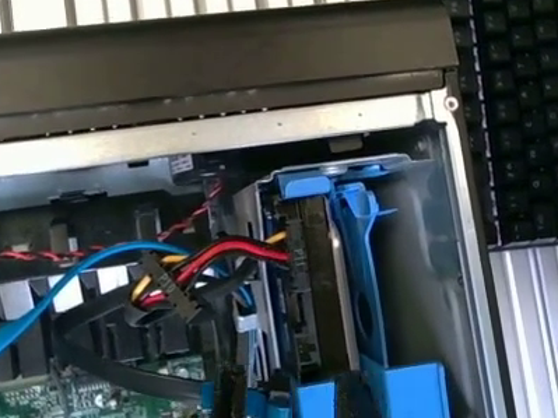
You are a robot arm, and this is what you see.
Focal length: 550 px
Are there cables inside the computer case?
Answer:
Yes, there are several.
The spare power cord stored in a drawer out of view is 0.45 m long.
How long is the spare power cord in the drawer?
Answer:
The spare power cord is 0.45 m long.
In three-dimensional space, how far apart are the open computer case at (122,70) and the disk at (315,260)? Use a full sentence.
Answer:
The open computer case at (122,70) and the disk at (315,260) sit about 9.3 centimeters from each other.
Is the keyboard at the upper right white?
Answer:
No, it's black.
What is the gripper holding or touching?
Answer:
It isn't clear from the photo that the gripper is holding or touching anything.
